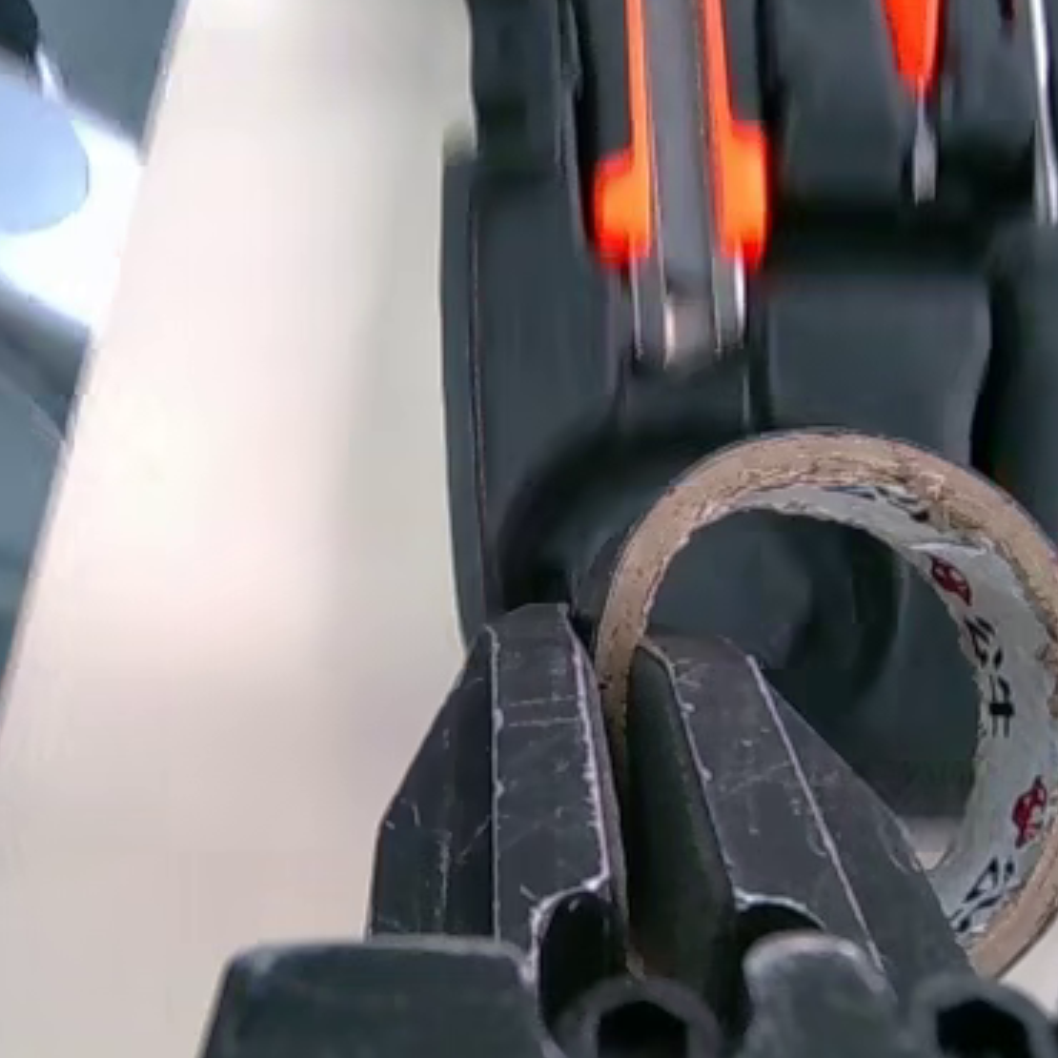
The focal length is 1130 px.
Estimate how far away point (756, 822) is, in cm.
6.7
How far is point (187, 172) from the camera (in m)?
0.218
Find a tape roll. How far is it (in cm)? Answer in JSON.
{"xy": [1010, 864], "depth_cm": 9.7}
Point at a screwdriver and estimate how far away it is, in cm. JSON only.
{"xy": [667, 1], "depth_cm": 20.1}
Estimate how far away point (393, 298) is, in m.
0.208
